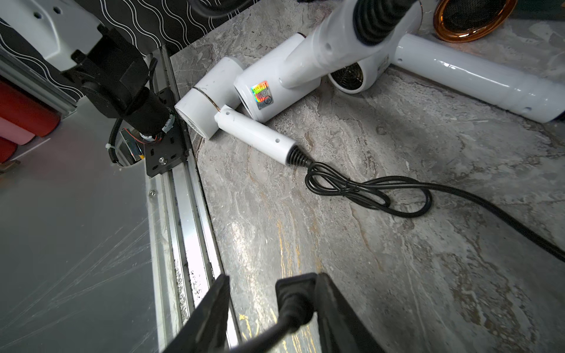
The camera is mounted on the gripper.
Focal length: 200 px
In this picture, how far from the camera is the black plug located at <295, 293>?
9.3 cm
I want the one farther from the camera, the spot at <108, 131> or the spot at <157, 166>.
the spot at <108, 131>
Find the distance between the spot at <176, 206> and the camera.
29.7 cm
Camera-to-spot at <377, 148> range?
24.4 cm
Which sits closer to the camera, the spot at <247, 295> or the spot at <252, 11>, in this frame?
the spot at <247, 295>
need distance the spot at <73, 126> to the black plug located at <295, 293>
63.6 cm
